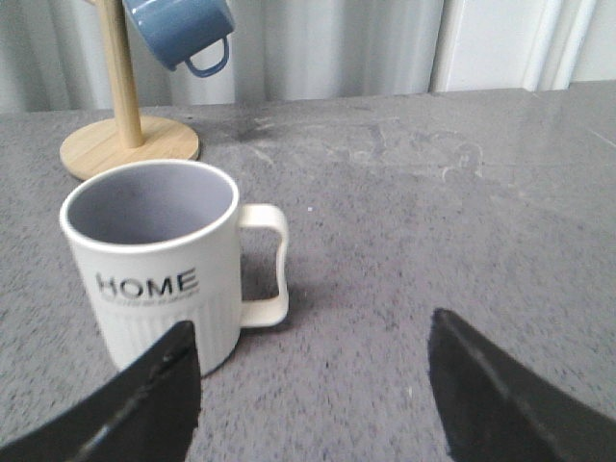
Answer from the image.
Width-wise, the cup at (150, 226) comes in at 4 inches.
